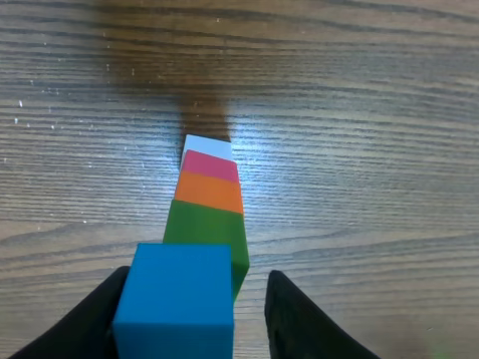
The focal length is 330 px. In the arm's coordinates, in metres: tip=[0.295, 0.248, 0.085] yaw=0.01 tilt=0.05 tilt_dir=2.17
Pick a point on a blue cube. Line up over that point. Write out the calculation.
Blue cube: pixel (177, 300)
Going straight down, the gripper lands at: (205, 159)
Error right in the image ~ -0.005 m
Error up in the image ~ 0.013 m (measured parallel to the ground, though from here the point appears below the landing spot)
Image right, in the arm's axes = (cos(yaw), sin(yaw)) = (cos(0.01), sin(0.01)) = (1.000, 0.010)
Image up, in the arm's axes = (-sin(yaw), cos(yaw)) = (-0.010, 1.000)
Move = error right * image right + error up * image up = -0.005 * (1.000, 0.010) + 0.013 * (-0.010, 1.000) = (-0.005, 0.013) m
Goal = tip + move = (0.295, 0.248) + (-0.005, 0.013) = (0.290, 0.261) m
Length of the move = sqrt((-0.005)**2 + 0.013**2) = 0.014 m
Lined up before the move (within 0.02 m)? 0.014 < 0.02, so yes
